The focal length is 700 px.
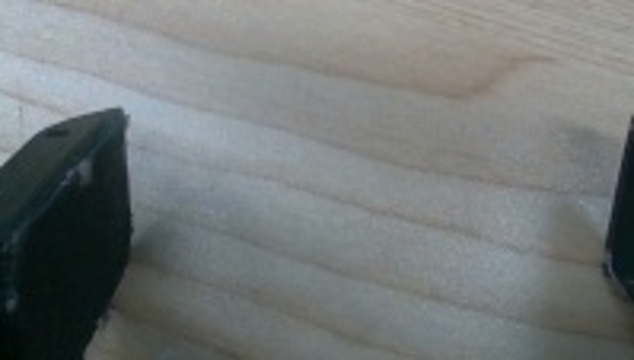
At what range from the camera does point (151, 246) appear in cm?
10.5

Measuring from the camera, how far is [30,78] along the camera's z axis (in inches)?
4.60

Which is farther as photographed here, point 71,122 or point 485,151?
point 485,151

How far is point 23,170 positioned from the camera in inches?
2.90

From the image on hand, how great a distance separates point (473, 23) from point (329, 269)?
5.2 centimetres

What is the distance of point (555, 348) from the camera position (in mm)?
99

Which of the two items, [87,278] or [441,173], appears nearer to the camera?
[87,278]

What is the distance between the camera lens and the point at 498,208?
10.8 cm

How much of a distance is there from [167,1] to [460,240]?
0.067 meters

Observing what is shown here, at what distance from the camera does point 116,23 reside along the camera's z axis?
12.2 centimetres

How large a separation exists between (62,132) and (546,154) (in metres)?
0.074

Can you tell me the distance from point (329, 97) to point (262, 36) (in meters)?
0.017

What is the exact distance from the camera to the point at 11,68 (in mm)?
118

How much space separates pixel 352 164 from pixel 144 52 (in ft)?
0.136

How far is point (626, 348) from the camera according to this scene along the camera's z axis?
0.327 feet

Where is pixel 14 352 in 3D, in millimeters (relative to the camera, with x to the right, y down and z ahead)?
(-28, 16, 63)

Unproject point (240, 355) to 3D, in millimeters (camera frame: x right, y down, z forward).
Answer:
(-11, 24, 98)

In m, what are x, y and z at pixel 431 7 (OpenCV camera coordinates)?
(0.021, -0.031, 0.124)

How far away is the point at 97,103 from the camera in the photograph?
115 mm

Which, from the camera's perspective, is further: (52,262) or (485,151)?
(485,151)

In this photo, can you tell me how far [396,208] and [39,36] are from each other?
0.228 feet
